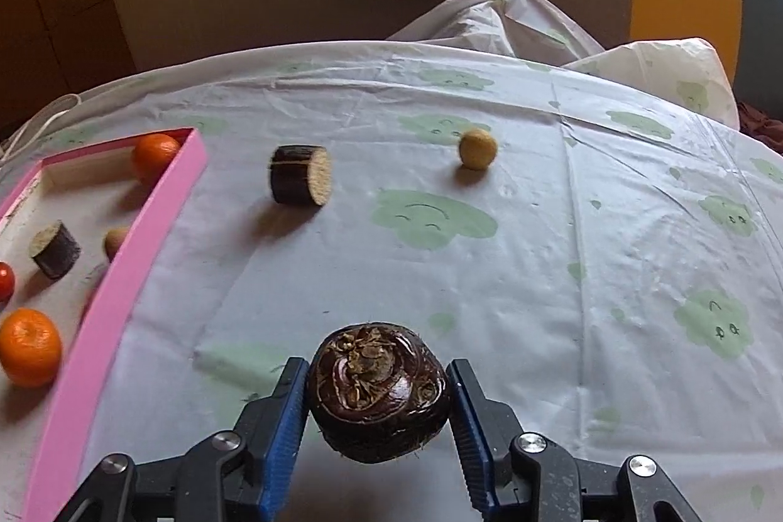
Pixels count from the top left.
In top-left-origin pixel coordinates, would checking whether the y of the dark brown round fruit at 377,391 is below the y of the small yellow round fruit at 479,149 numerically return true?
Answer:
no
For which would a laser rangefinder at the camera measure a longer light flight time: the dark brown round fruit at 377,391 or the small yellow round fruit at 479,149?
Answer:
the small yellow round fruit
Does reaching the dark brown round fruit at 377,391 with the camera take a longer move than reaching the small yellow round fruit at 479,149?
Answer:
no
